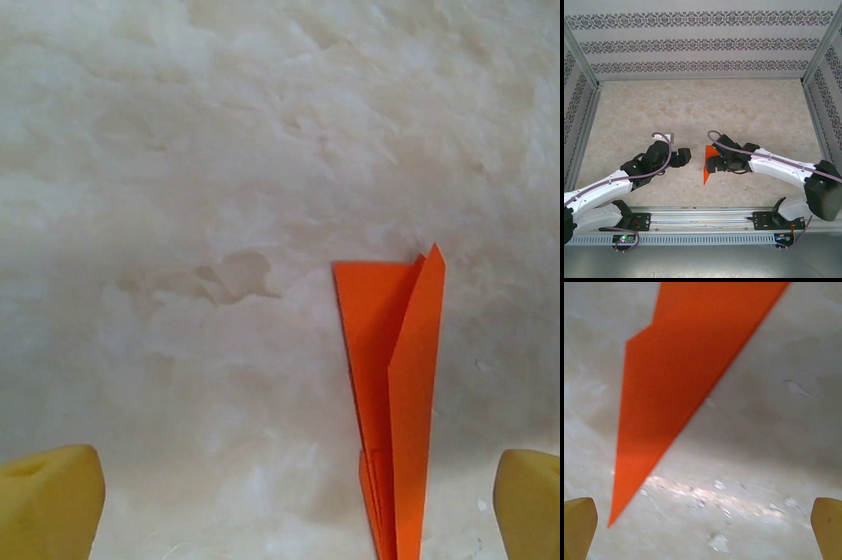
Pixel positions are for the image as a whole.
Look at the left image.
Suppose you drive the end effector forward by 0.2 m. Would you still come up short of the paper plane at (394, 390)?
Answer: no
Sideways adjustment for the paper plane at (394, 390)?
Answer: Just about 47 mm to the right.
